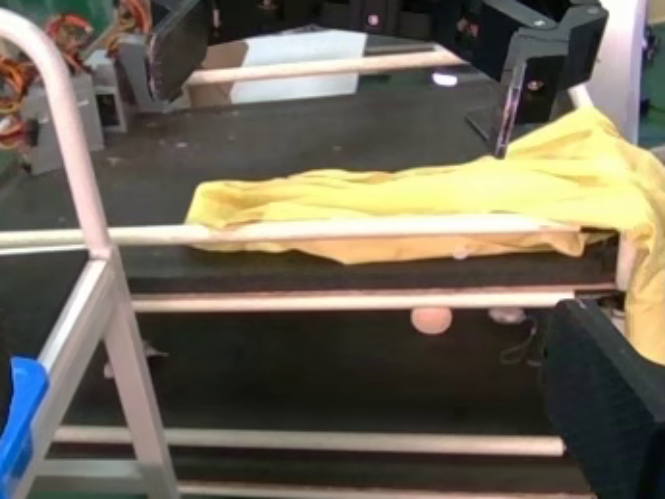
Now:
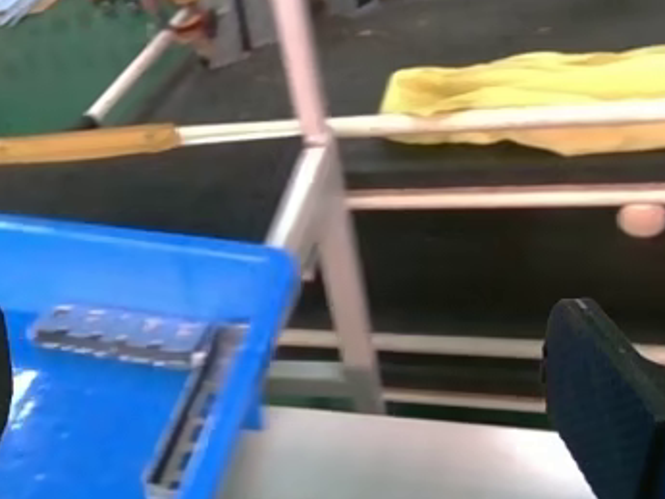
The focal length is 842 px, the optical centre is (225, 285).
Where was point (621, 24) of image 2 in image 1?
[402, 145]
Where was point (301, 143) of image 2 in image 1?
[87, 256]
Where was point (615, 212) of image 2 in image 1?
[407, 313]
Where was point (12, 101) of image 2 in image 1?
out of view
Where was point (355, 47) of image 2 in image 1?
[171, 157]
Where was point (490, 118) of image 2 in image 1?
[277, 230]
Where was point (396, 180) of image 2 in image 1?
[196, 285]
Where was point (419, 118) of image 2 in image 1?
[214, 229]
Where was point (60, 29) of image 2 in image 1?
out of view
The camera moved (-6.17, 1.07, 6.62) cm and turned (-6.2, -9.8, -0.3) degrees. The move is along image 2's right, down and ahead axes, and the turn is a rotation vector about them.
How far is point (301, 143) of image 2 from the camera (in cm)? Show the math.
Same point in image 1: (87, 256)
Lens distortion: small
Without the rotation = (87, 256) rotated by (6.2, 9.8, 0.3) degrees = (232, 165)
Shift in x = 232 − 301 = -69 px
Pixels from centre = 232 − 225 = 7 px
Depth = (focal length × move right − pixels from centre × move ahead) ÷ shift = (842 × (-6.17) − 7 × 6.62) ÷ (-69) = (-5195.14 − 46.34) ÷ (-69) = -5241.48 ÷ (-69) = 76.0 cm
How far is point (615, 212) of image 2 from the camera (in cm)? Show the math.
Same point in image 1: (407, 313)
Lens distortion: small
Without the rotation = (407, 313) rotated by (6.2, 9.8, 0.3) degrees = (566, 222)
Shift in x = 566 − 615 = -49 px
Pixels from centre = 566 − 225 = 341 px
Depth = (focal length × move right − pixels from centre × move ahead) ÷ shift = (842 × (-6.17) − 341 × 6.62) ÷ (-49) = (-5195.14 − 2257.42) ÷ (-49) = -7452.56 ÷ (-49) = 152.1 cm
